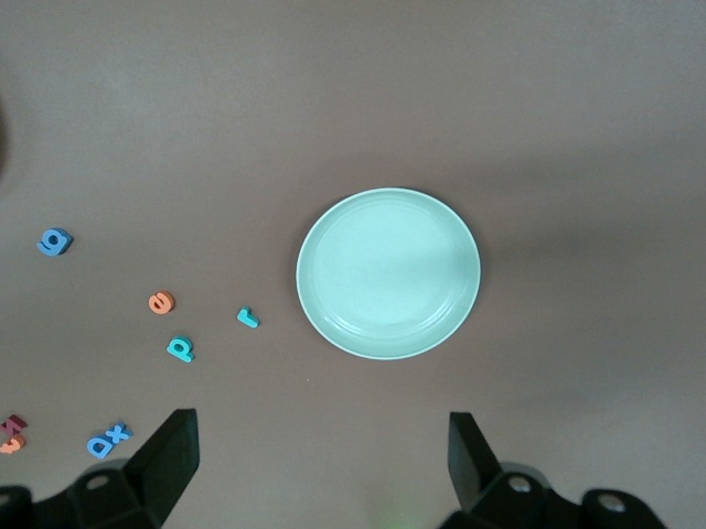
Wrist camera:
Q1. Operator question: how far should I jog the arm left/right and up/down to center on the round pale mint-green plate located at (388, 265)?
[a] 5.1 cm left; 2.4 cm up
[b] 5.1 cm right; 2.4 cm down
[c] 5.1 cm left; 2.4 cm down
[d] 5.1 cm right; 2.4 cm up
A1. d

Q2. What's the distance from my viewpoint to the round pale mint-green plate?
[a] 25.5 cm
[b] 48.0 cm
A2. b

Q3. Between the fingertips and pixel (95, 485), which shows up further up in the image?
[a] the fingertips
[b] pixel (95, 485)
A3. a

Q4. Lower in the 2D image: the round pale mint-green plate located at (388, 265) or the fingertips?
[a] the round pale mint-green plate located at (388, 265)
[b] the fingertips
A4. b

